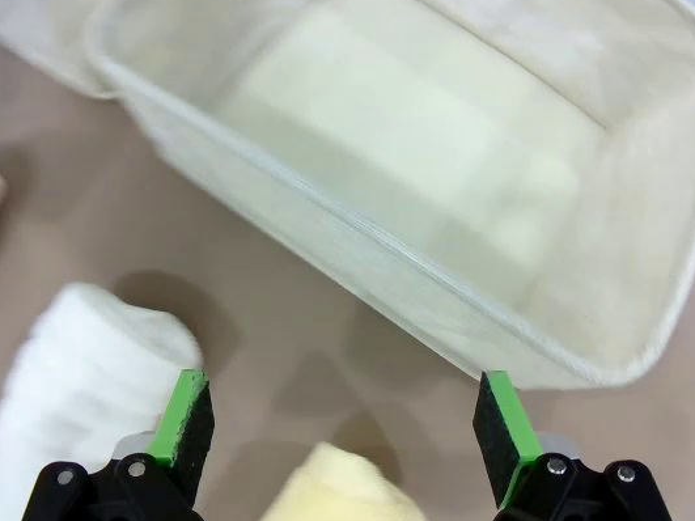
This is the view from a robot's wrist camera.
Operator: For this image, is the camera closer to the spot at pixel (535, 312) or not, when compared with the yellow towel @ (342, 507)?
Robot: no
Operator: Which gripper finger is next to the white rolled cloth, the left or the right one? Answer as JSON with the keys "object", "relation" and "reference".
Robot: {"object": "white rolled cloth", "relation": "next to", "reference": "left gripper finger"}
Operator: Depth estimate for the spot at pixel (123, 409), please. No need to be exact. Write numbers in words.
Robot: nine inches
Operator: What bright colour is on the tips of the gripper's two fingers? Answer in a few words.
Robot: Bright green
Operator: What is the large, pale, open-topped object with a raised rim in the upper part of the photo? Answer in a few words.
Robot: A storage bin or basket
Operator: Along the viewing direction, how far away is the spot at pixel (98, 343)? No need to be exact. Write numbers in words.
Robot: eight inches
